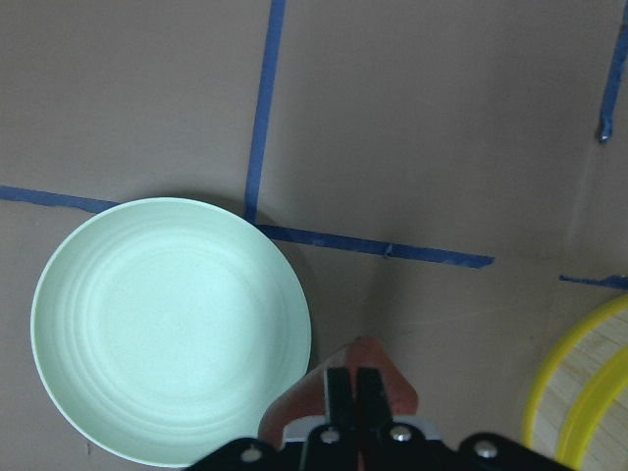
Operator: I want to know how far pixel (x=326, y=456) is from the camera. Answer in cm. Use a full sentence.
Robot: The camera is separated from pixel (x=326, y=456) by 10.7 cm.
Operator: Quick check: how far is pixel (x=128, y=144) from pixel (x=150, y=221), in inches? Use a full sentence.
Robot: The Euclidean distance from pixel (x=128, y=144) to pixel (x=150, y=221) measures 2.3 in.
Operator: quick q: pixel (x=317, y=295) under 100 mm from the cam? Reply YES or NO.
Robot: NO
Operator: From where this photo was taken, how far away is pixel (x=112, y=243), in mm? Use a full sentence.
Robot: In this image, the depth of pixel (x=112, y=243) is roughly 328 mm.
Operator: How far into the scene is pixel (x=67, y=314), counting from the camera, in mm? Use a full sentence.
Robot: The distance from the camera to pixel (x=67, y=314) is 332 mm.
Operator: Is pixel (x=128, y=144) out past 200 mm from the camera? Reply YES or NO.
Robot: YES
